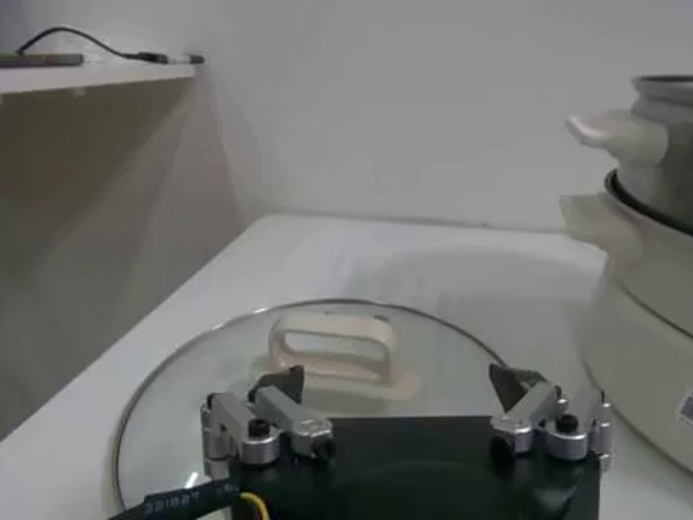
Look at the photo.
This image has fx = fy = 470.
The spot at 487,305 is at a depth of 18.1 inches.
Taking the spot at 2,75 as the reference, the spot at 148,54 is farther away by 8.1 inches.
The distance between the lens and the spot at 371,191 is 26.7 inches.
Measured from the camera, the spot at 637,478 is 10.7 inches away.
